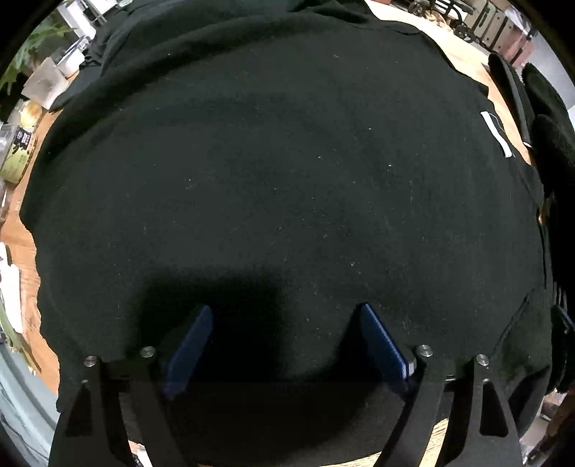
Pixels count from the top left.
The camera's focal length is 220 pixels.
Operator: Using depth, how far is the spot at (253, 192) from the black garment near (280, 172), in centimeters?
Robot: 2.5
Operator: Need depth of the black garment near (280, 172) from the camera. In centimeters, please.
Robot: 15.8
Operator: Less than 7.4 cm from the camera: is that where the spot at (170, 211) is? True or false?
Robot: false
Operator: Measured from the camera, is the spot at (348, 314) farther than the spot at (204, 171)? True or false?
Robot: false
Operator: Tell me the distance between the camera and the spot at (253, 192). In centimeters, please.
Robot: 15.6
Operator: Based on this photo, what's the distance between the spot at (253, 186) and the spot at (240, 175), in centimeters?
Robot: 1.5
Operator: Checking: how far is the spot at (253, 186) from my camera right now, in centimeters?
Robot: 15.6
